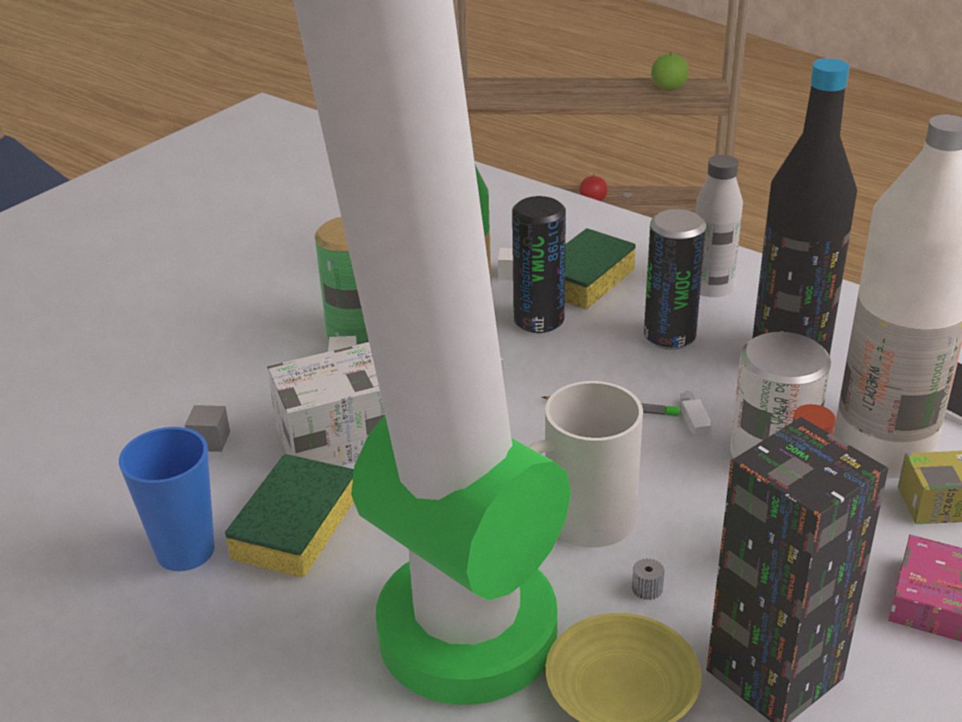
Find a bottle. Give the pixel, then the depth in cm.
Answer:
(809, 220), 108.7 cm

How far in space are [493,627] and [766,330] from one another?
1.487ft

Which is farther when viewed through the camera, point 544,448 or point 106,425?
point 106,425

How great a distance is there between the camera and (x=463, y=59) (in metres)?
2.74

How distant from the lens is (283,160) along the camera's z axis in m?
1.61

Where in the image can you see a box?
(792, 567)

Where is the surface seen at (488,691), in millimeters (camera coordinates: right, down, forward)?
(5, 233, 868)

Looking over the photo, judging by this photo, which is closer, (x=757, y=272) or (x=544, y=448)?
(x=544, y=448)

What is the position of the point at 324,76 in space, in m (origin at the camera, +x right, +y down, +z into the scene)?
(-0.078, -0.141, 0.611)

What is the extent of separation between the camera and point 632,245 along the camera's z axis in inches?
52.53

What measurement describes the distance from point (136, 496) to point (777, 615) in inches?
19.04

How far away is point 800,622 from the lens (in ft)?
2.60

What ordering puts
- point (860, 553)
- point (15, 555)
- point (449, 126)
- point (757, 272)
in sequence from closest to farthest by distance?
point (449, 126)
point (860, 553)
point (15, 555)
point (757, 272)

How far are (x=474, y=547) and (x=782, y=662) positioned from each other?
22.4cm

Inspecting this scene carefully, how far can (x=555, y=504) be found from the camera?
0.84 metres

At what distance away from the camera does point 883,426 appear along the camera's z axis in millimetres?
1036

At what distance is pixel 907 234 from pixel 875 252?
3.8 centimetres

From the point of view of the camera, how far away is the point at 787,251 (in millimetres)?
1113

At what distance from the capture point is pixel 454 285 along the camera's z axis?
2.266 feet
